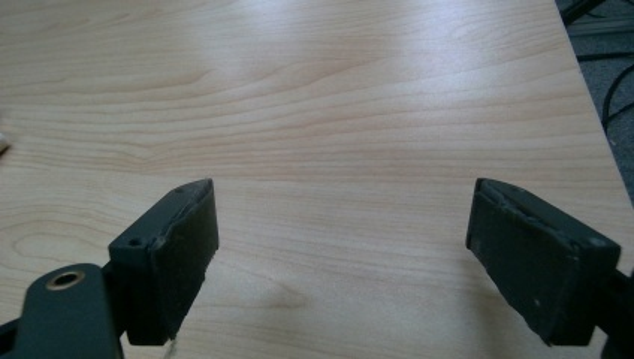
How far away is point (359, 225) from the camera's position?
123 mm

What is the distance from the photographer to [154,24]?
27.6 centimetres

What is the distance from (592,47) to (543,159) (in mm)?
1234

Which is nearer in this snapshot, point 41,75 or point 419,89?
point 419,89

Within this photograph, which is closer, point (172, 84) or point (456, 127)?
point (456, 127)

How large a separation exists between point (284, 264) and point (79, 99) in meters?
0.21

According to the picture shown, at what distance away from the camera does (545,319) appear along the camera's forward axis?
6.5cm

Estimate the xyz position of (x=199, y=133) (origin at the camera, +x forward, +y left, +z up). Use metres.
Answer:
(0.175, 0.063, 0.024)

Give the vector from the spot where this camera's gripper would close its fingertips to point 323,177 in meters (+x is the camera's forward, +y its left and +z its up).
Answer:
(0.027, 0.006, 0.007)

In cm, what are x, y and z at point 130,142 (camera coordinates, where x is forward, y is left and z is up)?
(18.5, 10.6, 2.1)

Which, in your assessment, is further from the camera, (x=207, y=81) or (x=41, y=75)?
(x=41, y=75)

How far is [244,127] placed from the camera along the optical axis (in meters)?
0.17

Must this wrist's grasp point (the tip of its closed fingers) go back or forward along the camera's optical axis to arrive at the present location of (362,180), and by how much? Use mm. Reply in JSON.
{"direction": "forward", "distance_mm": 22}

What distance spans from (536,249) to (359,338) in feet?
0.19

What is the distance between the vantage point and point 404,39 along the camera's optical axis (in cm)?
18.6

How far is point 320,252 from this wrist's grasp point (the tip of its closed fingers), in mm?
23

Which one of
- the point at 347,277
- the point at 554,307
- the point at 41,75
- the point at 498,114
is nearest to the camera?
the point at 554,307

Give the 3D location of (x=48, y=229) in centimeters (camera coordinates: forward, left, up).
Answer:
(15.8, 13.1, -2.5)

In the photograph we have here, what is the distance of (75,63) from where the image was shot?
0.27m

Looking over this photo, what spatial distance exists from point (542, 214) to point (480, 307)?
43 millimetres

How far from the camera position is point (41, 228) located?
0.16 m

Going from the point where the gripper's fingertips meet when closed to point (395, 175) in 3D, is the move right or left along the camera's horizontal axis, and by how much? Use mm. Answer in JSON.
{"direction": "right", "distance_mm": 23}

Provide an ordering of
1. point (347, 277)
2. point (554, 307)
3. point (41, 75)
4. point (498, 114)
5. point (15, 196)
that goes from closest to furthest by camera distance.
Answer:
point (554, 307)
point (347, 277)
point (498, 114)
point (15, 196)
point (41, 75)

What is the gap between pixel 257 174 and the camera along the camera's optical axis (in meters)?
0.15

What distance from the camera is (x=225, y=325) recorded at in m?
0.11
